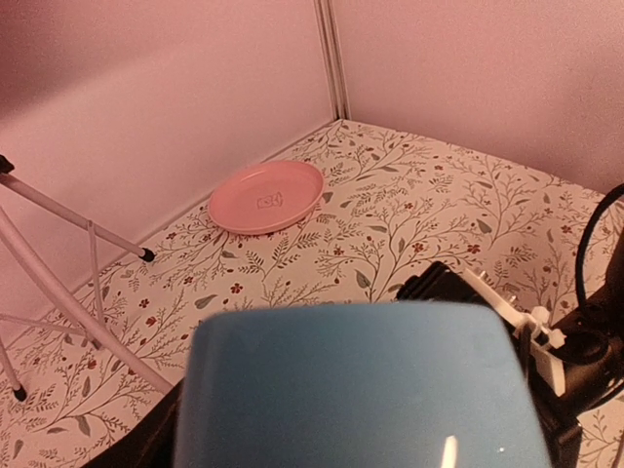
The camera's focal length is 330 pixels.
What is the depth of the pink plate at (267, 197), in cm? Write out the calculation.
Real size: about 19.3 cm
Edges: (208, 212), (323, 184)
Size in the image = sqrt((323 - 208)^2 + (212 - 184)^2) = 118 px
Distance from the camera = focal length * real size / size in the image = 330 * 19.3 / 118 = 54.0 cm
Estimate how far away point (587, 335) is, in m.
0.128
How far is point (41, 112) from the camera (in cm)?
36.6
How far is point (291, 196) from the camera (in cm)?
55.3
